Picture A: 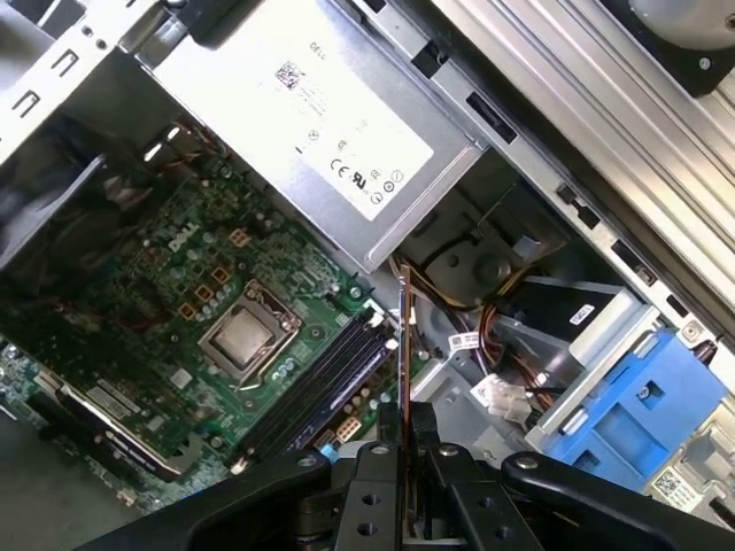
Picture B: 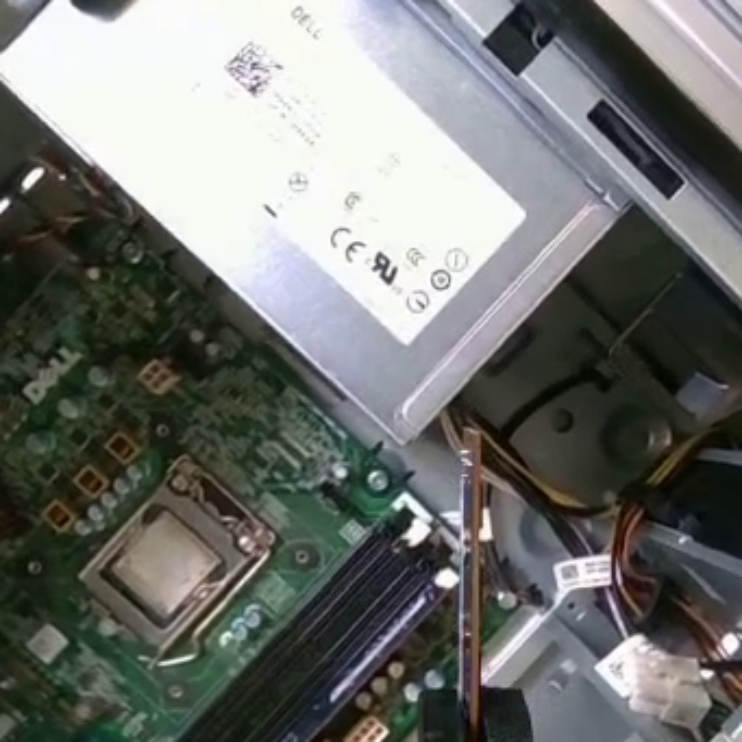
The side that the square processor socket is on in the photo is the left.
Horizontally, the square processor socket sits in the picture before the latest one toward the left.
